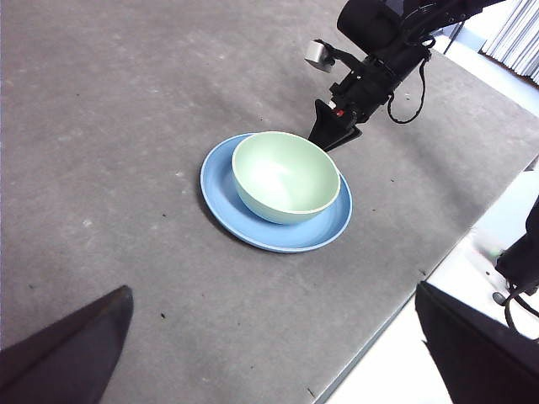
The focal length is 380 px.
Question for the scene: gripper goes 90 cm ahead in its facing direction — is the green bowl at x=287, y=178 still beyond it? No
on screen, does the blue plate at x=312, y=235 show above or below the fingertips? Above
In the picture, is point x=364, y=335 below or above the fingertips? Below
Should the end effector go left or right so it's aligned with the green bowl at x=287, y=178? Right
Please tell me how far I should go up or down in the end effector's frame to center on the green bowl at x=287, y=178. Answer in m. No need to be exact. 0.08 m down
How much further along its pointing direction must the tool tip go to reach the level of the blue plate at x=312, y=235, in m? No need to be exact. 0.32 m
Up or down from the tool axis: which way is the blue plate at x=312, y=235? Down
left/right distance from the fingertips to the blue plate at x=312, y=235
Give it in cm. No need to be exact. 4 cm to the right
